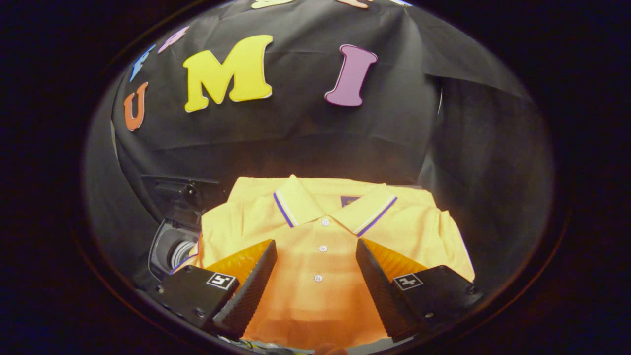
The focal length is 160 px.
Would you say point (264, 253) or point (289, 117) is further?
point (289, 117)

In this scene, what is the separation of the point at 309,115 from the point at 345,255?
0.493 meters

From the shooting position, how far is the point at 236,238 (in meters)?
0.147

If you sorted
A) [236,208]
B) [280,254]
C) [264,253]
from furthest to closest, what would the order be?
[236,208] → [280,254] → [264,253]

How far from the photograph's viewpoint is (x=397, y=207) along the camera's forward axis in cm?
19.7

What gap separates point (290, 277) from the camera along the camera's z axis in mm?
116

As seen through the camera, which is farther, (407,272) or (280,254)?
(280,254)

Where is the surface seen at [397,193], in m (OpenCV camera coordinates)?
(0.120, 0.025, 0.226)

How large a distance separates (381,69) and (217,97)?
22.66 inches

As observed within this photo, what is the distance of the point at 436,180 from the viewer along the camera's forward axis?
0.516 metres

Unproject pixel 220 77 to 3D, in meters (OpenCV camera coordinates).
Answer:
(-0.337, -0.393, 0.336)

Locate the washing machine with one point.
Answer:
(172,246)

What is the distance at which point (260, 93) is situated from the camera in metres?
0.412

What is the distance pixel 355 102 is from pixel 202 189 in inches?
21.36

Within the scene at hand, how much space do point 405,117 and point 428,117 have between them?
0.347 ft

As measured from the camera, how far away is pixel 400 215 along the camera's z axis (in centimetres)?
18.3

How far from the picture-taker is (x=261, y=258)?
10.3 cm

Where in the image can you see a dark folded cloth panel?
[483,162]

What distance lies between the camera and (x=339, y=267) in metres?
0.127

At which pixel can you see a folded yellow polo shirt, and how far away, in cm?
(323, 231), 16.2 cm
